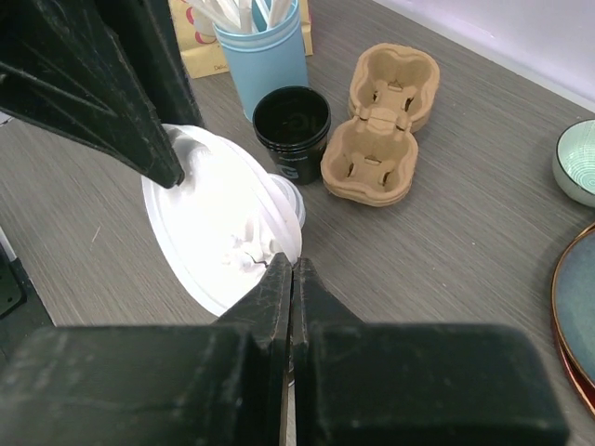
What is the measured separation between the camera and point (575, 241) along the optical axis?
0.39 meters

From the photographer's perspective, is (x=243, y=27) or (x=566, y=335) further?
(x=243, y=27)

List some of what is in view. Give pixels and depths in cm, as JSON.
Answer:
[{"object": "light-blue utensil cup", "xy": [265, 56], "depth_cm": 43.0}]

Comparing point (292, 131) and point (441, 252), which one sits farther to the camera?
point (292, 131)

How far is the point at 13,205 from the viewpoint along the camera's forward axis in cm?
53.6

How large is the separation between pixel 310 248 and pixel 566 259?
10.85 inches

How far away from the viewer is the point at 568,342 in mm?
340

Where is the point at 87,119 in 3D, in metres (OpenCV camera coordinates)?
(-0.084, -0.041, 0.144)

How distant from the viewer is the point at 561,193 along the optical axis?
1.451ft

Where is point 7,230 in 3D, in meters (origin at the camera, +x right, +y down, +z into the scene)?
(-0.418, 0.012, 0.518)

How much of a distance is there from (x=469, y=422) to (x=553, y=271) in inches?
18.18

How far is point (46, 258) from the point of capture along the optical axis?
489 millimetres

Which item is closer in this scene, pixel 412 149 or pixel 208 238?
pixel 208 238

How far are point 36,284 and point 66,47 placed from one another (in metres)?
0.46

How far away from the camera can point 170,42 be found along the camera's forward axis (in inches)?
5.49

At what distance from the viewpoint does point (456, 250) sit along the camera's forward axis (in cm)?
42.6

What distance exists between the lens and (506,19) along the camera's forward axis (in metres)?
0.53

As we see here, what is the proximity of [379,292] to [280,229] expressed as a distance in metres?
0.29
